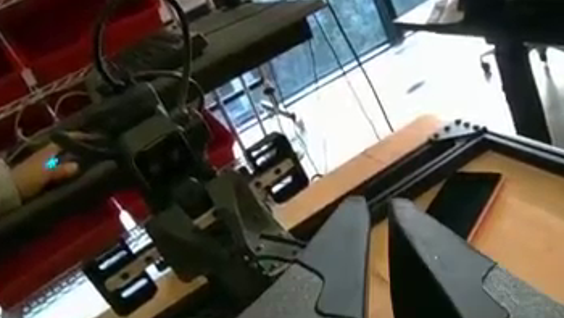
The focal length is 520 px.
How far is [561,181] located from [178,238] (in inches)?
16.39

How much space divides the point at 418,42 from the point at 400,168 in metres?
3.122

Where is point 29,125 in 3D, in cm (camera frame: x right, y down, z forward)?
(-89.2, -12.4, 195.2)

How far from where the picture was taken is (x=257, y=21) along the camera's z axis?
1.092 meters

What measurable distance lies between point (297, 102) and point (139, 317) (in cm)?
292.5

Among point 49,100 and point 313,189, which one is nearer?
point 313,189

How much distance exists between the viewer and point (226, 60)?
995 millimetres

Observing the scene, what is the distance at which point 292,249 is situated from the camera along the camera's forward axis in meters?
0.619

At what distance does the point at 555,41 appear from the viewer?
0.959 meters

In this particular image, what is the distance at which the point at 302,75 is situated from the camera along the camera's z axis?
3456 mm

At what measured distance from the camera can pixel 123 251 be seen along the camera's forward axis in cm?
41.4

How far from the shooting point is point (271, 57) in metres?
1.023

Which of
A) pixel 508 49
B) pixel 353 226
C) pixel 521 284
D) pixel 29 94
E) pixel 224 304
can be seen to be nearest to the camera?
pixel 521 284

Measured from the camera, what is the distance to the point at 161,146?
40.4 cm

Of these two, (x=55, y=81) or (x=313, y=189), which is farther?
(x=55, y=81)

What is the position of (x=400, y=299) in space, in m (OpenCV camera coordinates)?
(0.021, 0.025, 0.090)

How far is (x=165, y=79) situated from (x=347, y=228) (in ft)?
1.249

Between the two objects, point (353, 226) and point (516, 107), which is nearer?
point (353, 226)

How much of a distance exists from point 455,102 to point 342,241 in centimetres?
273.8

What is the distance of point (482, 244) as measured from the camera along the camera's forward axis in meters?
0.523

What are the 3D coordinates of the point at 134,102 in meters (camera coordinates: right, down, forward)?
(-0.116, -0.045, 0.427)

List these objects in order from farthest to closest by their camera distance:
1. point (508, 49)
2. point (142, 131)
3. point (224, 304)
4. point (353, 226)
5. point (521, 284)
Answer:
point (508, 49)
point (224, 304)
point (142, 131)
point (353, 226)
point (521, 284)

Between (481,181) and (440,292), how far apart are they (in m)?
0.582
